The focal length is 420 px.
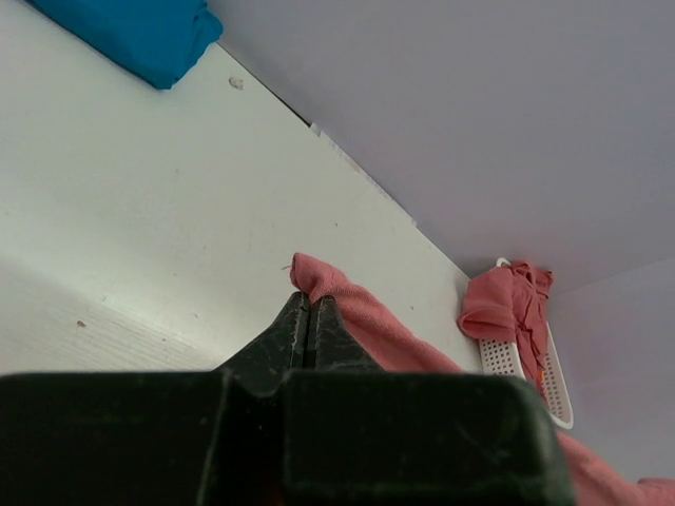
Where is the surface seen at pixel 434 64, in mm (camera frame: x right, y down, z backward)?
(170, -313, -669)

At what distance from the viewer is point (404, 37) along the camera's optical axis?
64.3 cm

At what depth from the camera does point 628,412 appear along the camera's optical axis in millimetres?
803

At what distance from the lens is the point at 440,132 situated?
75.8cm

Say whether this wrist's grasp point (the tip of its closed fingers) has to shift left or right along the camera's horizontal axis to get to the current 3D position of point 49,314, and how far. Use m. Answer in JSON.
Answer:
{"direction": "left", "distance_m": 0.217}

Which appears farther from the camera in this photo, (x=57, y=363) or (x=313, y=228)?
(x=313, y=228)

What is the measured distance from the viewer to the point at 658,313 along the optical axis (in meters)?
0.858

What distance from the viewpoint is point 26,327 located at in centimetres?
31.0

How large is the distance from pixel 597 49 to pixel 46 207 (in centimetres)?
75.3

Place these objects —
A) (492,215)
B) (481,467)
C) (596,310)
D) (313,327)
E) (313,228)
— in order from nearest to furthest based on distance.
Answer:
1. (481,467)
2. (313,327)
3. (313,228)
4. (492,215)
5. (596,310)

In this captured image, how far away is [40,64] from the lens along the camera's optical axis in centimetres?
40.8

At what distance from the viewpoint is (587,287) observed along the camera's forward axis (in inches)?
39.23

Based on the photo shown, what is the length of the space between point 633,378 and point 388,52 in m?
0.793

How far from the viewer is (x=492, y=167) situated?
798 millimetres

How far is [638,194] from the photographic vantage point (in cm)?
79.7

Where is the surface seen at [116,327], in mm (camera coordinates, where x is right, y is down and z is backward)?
(-185, 61, -358)

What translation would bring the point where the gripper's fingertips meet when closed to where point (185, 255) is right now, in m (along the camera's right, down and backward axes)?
(-0.148, -0.018, -0.289)

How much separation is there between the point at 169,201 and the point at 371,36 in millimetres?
423

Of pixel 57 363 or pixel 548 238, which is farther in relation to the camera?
pixel 548 238

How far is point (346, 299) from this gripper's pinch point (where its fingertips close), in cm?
1.4

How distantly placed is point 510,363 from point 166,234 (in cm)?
65.0

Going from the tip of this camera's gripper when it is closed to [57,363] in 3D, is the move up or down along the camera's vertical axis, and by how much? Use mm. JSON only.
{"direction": "down", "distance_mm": 65}

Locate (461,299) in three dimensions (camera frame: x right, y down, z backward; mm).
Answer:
(286, 93, -896)

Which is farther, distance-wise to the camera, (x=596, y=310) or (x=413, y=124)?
(x=596, y=310)

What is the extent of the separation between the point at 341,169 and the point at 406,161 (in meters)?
0.147

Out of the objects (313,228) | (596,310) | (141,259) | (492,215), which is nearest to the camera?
(141,259)

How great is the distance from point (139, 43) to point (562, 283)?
1.004 meters
